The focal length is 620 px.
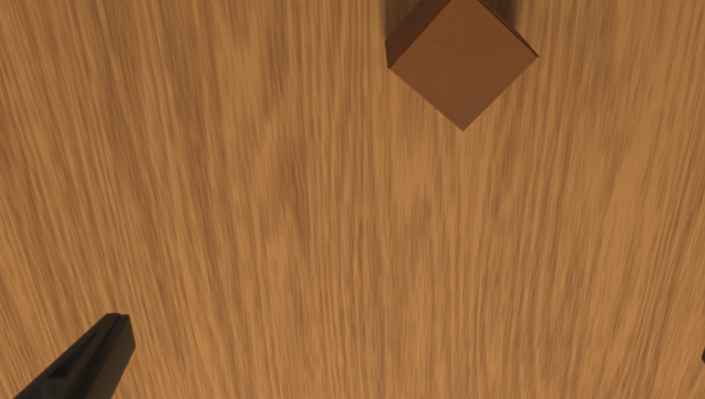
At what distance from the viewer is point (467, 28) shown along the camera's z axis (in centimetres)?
19.2

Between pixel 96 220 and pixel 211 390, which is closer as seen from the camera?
pixel 96 220

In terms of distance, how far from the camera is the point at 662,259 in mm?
274

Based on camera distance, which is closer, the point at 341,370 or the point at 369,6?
the point at 369,6

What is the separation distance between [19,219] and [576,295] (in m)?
0.250

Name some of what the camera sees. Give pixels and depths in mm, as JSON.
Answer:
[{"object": "cube", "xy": [457, 55], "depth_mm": 196}]

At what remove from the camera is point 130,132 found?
24.8cm

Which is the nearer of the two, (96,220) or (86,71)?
(86,71)

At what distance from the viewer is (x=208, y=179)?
25.8 centimetres

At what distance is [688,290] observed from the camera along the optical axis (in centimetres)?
28.1

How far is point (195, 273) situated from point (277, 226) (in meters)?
0.046

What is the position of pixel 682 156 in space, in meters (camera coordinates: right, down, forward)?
(0.132, -0.017, 0.249)

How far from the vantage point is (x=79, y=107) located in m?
0.243

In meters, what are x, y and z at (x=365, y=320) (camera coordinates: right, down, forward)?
(0.006, 0.057, 0.293)

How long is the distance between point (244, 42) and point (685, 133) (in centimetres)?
17.5

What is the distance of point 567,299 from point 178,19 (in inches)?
8.07

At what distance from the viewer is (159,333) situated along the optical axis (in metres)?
0.298

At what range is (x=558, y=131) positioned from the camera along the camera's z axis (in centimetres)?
24.5
